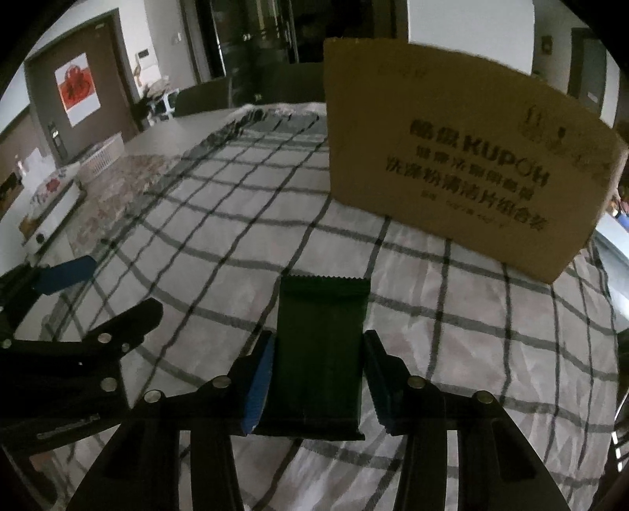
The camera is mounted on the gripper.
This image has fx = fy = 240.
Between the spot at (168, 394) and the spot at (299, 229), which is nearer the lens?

the spot at (168, 394)

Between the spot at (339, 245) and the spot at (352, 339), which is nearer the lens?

the spot at (352, 339)

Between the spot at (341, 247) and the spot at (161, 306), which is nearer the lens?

the spot at (161, 306)

